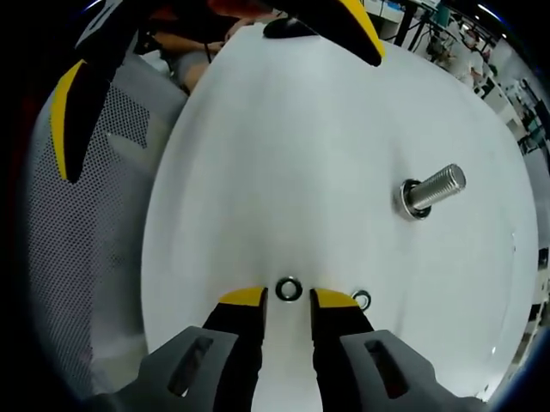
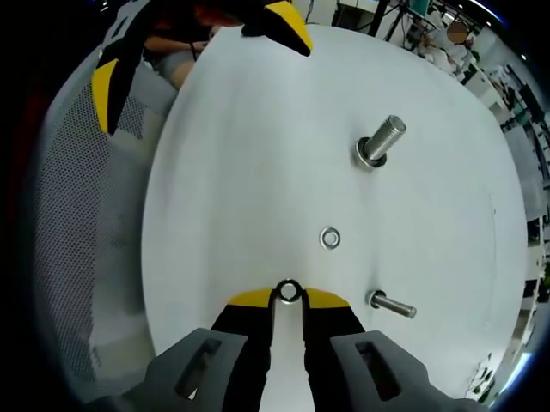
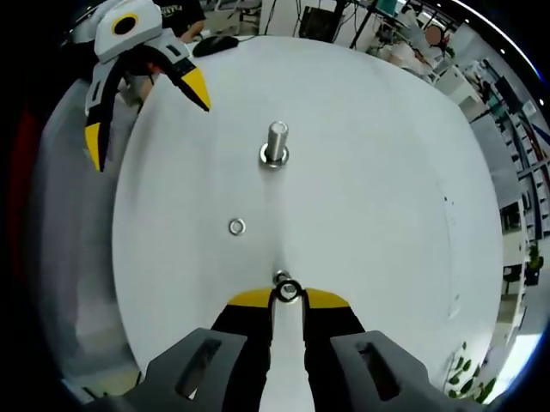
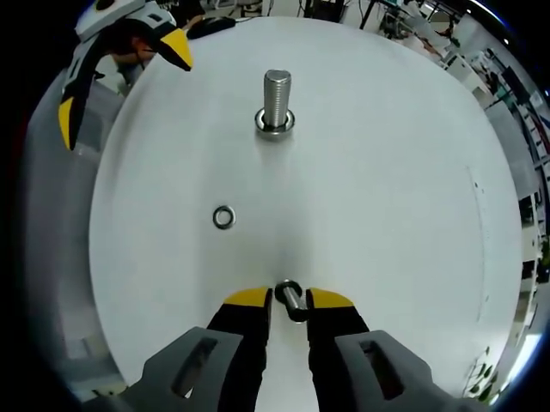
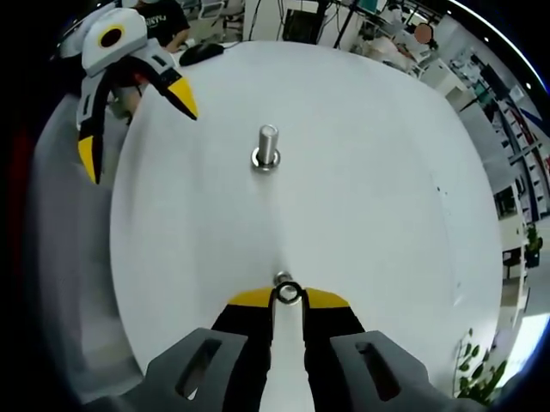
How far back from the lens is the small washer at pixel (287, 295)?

4.8 inches

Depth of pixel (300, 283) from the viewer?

7.7 inches

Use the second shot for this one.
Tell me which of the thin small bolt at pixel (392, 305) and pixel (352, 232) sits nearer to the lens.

the thin small bolt at pixel (392, 305)

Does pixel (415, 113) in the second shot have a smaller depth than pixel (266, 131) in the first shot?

no

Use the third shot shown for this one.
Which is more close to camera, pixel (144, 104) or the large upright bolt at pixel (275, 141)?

the large upright bolt at pixel (275, 141)

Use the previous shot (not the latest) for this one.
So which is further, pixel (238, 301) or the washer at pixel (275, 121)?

the washer at pixel (275, 121)

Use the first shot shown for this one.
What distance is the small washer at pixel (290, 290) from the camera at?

4.8 inches

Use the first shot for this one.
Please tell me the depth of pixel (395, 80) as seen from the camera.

7.2 inches

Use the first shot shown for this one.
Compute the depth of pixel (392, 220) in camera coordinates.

5.2 inches

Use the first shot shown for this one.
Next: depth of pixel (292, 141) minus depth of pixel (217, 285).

1.1 inches

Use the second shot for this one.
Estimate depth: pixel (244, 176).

6.6 inches

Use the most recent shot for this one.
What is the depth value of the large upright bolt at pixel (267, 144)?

6.8 inches

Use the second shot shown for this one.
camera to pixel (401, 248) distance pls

6.1 inches

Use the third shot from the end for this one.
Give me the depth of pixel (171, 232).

7.4 inches

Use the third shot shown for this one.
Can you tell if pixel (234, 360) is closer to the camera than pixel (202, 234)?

yes

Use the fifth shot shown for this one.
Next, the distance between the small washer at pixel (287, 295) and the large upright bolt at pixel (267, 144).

5.4 inches

